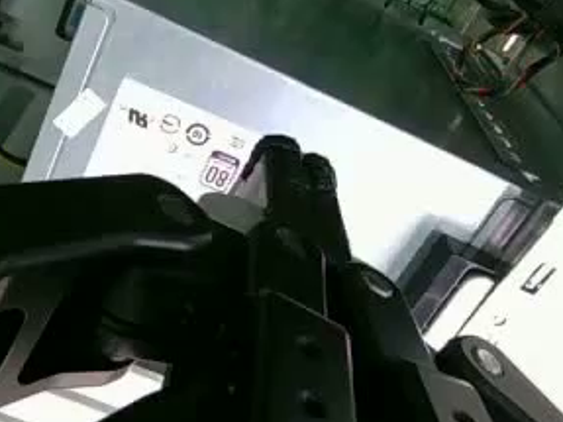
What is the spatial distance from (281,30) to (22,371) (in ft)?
0.559

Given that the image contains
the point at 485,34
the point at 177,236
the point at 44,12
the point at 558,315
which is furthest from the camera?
the point at 558,315

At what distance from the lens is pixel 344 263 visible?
12.9 cm

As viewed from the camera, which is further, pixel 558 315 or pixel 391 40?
pixel 558 315

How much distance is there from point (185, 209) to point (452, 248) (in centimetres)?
13.5

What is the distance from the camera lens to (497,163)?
240 mm

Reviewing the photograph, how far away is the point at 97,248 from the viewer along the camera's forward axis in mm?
98

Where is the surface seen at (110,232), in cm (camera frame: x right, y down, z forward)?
(-2.3, 0.3, 10.1)

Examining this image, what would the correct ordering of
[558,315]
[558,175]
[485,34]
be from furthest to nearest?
1. [558,315]
2. [485,34]
3. [558,175]

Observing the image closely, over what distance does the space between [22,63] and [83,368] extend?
0.950ft

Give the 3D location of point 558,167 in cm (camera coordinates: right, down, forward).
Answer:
(8.8, -1.4, 25.5)

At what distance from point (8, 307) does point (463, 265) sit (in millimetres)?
166

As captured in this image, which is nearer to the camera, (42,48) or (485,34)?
(485,34)

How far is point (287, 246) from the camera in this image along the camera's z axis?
119mm

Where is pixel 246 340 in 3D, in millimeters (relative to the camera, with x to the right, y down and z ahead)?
(-4, 16, 94)

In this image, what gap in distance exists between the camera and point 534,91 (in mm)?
293

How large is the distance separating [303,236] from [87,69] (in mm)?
111

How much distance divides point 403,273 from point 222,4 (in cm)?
10.0

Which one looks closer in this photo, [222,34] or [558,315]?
[222,34]

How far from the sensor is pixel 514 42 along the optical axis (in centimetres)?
32.2

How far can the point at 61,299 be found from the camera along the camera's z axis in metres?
0.100

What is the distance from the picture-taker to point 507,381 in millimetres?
117

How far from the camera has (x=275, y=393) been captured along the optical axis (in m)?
0.081
